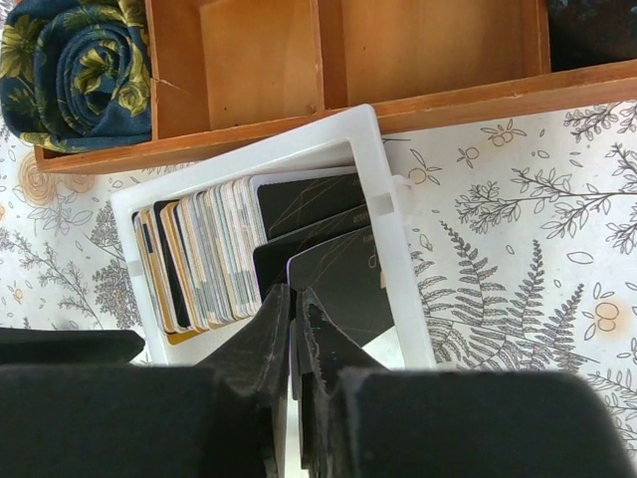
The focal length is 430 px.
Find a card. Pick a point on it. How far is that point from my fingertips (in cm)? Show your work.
Where the fingertips would meet: at (293, 297), depth ≈ 14.9 cm
Card: at (272, 254), depth ≈ 15.9 cm
Ahead = object depth - fingertip depth = 15.9 - 14.9 = 1.0 cm
Right of the fingertips ≈ -0.8 cm
Down from the fingertips ≈ -1.4 cm
Distance = √(ahead² + right² + down²) = √(1.0² + (-0.8)² + (-1.4)²) = 1.9 cm
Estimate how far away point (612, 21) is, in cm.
12.9
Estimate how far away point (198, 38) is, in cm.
24.3
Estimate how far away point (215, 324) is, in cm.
17.6
